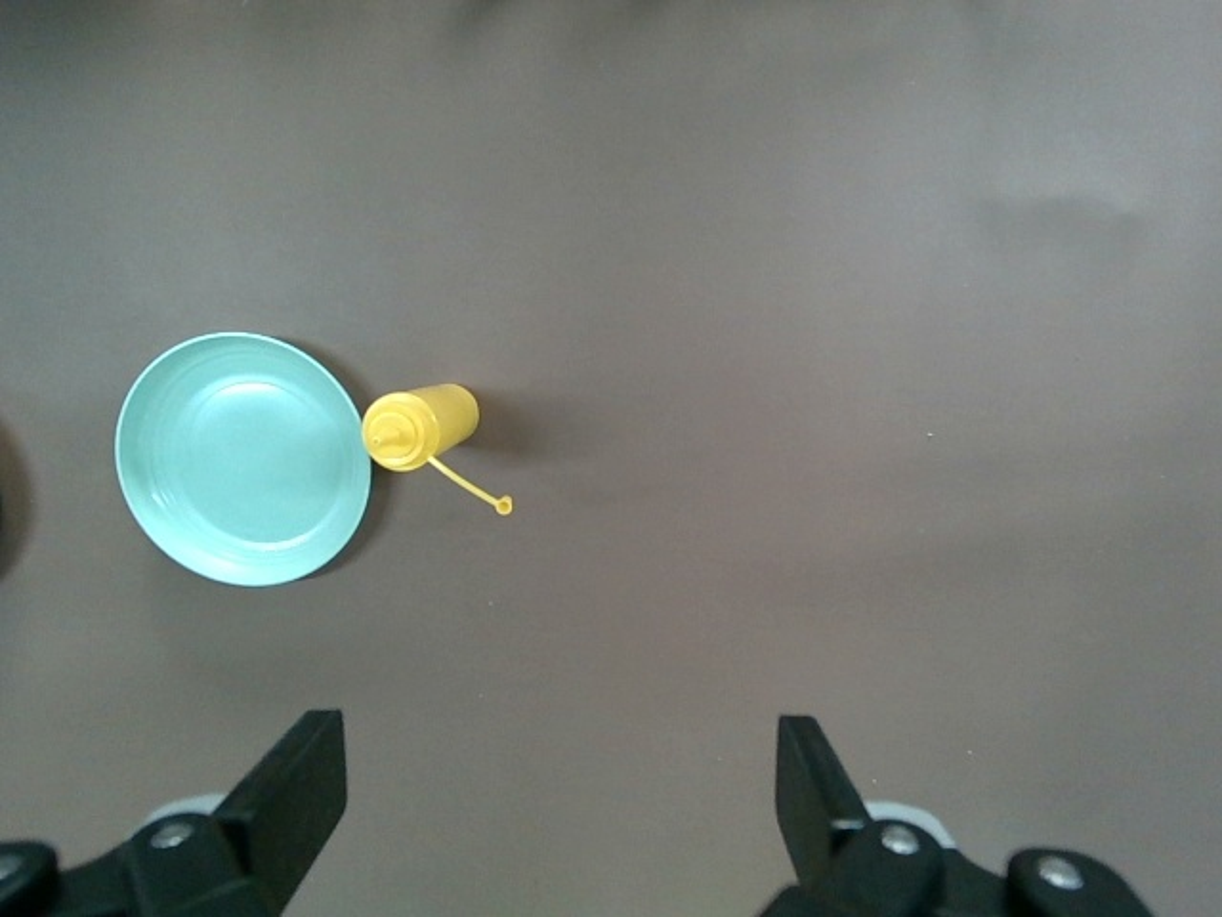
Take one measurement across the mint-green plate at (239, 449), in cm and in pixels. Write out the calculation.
Real size ≈ 19.7 cm
Edges: (213, 336), (270, 583)
Size in pixels = sqrt((270 - 213)^2 + (583 - 336)^2) = 253 px
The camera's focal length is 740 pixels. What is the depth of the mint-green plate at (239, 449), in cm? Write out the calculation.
Depth = focal length * real size / size in pixels = 740 * 19.7 / 253 = 57.6 cm
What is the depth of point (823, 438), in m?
0.586
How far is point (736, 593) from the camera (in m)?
0.608
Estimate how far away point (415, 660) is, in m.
0.619
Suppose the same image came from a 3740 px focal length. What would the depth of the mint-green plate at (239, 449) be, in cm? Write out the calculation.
Depth = focal length * real size / size in pixels = 3740 * 19.7 / 253 = 291.2 cm
